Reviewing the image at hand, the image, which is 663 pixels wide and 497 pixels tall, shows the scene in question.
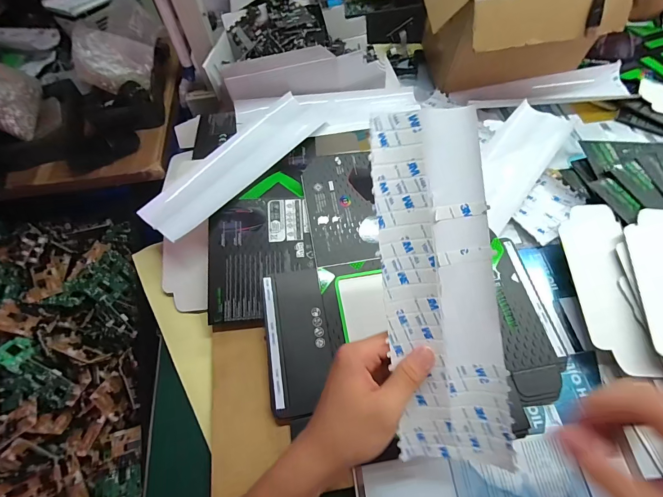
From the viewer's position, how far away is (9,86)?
1.732 ft

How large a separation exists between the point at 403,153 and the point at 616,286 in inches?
12.05

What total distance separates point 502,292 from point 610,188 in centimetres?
20.9

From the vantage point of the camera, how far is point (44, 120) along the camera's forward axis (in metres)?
0.559

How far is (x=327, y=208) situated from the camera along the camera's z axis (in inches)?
17.23

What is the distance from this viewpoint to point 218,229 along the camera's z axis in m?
0.423

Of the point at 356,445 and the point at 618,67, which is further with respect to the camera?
the point at 618,67

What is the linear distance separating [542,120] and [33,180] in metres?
0.807

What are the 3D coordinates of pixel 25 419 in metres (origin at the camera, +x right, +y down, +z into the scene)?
(-0.407, 0.228, 0.447)

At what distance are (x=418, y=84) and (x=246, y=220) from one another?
0.420m

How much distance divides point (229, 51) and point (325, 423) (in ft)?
2.044

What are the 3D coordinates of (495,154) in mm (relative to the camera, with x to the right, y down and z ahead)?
(241, -139, 497)

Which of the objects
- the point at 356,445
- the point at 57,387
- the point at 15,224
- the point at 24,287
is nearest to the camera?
the point at 356,445

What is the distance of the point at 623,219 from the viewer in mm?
403

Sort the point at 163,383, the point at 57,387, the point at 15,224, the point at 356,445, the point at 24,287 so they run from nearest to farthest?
1. the point at 356,445
2. the point at 163,383
3. the point at 57,387
4. the point at 24,287
5. the point at 15,224

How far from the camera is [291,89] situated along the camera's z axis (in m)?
0.523

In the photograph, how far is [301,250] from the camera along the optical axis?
42.4cm

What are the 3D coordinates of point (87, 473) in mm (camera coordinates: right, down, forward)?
(-325, 299, 447)

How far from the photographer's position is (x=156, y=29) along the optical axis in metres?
0.602

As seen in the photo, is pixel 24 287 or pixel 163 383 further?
pixel 24 287

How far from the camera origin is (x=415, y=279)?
0.885 ft

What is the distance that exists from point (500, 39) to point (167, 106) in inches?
21.95
